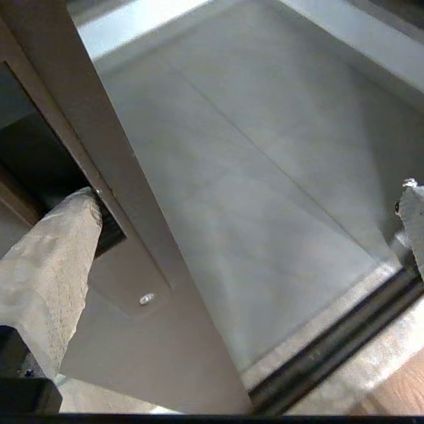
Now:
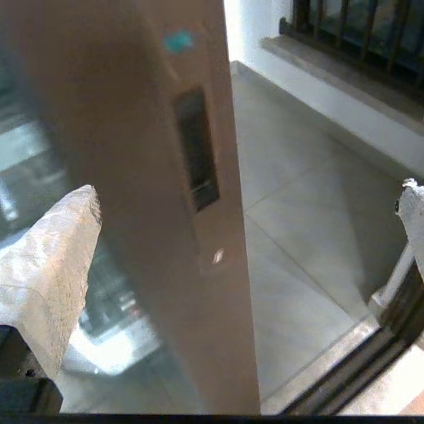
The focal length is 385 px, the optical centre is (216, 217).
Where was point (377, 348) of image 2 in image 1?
[400, 287]
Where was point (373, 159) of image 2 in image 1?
[398, 91]
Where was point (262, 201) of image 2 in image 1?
[279, 138]
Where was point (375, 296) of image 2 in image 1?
[398, 236]
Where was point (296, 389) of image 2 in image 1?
[316, 327]
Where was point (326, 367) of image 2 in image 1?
[346, 306]
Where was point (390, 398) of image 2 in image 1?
[413, 336]
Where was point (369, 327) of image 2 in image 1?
[391, 267]
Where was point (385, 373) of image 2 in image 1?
[408, 312]
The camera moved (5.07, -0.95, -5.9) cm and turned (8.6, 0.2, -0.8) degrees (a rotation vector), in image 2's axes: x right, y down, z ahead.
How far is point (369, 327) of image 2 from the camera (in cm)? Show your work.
Same point in image 1: (391, 267)
Lens distortion: small
With the camera's turn undone = (391, 267) rotated by (-8.6, -0.2, 0.8) degrees = (394, 330)
Parallax in x = 394 − 369 = 25 px
Pixels from centre = 394 − 216 = 178 px
Depth = (focal length × move right − pixels from centre × move ahead) ÷ parallax = (385 × 5.07 − 178 × (-5.9)) ÷ 25 = (1951.95 − (-1050.2)) ÷ 25 = 3002.15 ÷ 25 = 120.1 cm
